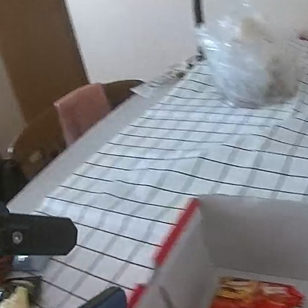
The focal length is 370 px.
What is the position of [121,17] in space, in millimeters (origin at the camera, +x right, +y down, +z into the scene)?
(-138, -507, 1340)

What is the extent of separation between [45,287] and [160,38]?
3.332ft

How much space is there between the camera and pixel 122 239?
0.539m

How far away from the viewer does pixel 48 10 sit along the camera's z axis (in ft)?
8.672

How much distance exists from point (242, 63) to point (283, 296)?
53.5 centimetres

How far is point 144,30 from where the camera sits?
4.333 feet

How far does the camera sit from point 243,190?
0.557 m

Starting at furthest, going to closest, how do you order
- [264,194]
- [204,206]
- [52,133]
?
[52,133] → [264,194] → [204,206]

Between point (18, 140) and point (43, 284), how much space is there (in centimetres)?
59.0

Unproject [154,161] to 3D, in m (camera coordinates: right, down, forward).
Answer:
(0.000, 0.013, 0.699)

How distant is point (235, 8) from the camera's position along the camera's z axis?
828 mm

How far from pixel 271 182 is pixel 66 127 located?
0.725 meters

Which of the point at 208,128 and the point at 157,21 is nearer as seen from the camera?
the point at 208,128

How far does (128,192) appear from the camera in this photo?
638mm

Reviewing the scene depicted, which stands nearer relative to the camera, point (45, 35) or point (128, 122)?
point (128, 122)

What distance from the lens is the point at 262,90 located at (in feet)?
2.538

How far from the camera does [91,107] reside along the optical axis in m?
1.113

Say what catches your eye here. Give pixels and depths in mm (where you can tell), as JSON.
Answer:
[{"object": "crumpled clear plastic bag", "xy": [251, 63]}, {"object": "checked tablecloth", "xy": [297, 144], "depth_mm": 607}]
